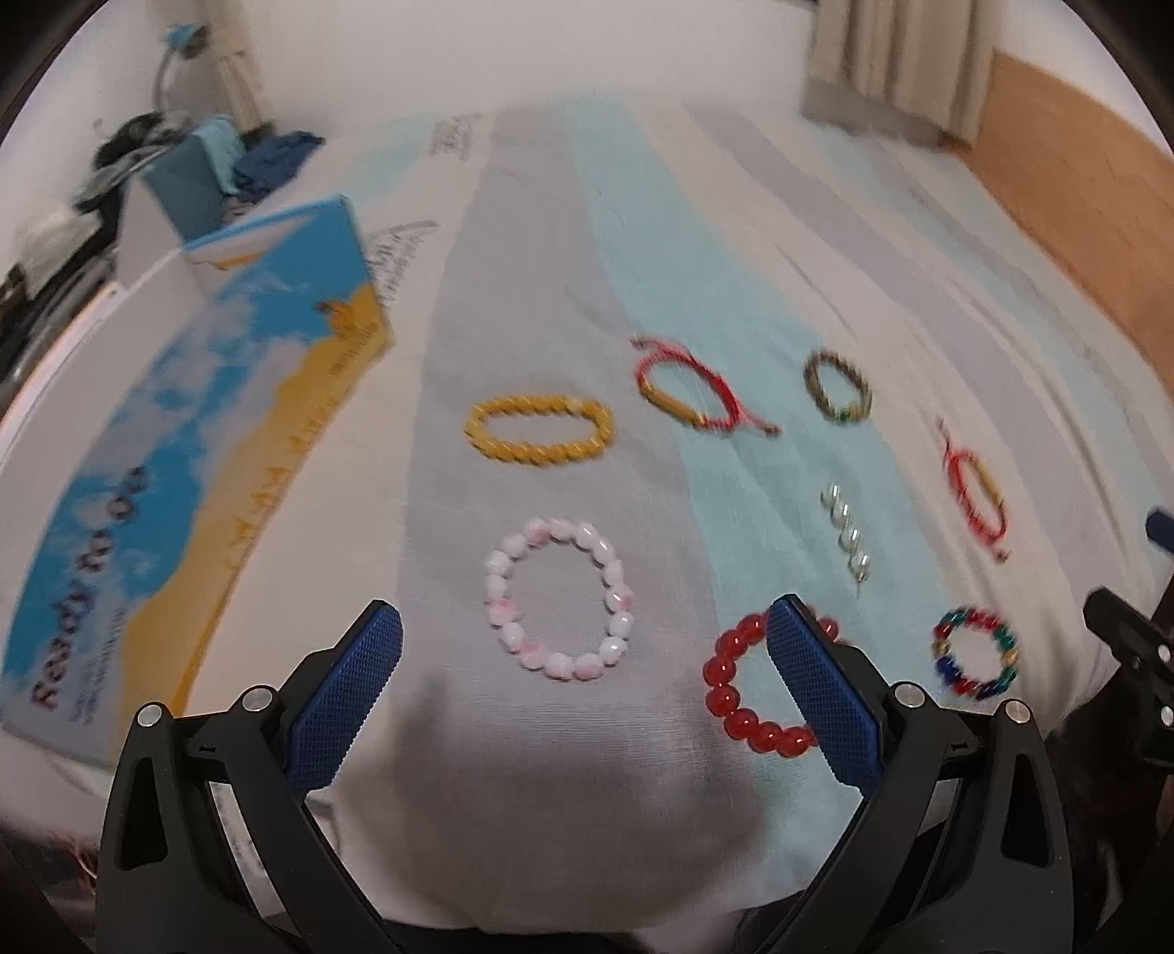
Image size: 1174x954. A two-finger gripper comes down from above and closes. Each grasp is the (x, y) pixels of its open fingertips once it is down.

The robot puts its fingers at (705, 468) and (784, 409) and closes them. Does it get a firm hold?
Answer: No

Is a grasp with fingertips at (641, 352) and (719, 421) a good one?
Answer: No

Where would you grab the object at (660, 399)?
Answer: [[632, 410], [726, 373]]

